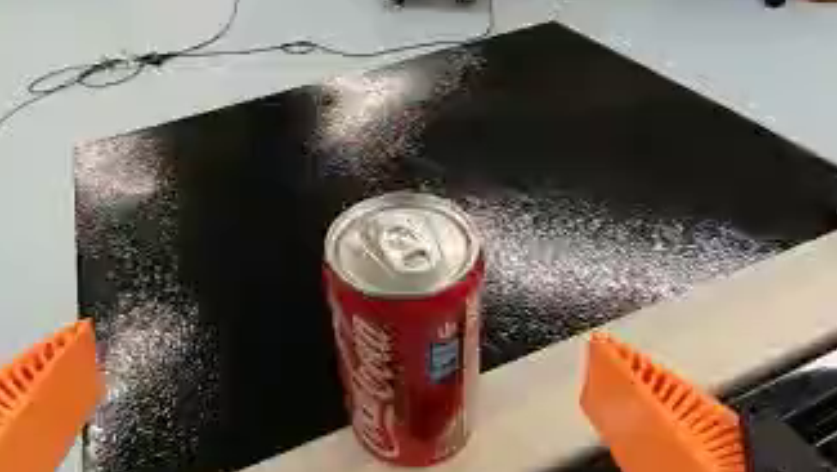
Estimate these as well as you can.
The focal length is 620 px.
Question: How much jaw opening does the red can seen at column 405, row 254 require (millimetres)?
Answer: 51 mm

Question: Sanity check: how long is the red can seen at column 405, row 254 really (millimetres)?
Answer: 111 mm

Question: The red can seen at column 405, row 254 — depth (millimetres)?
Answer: 221 mm

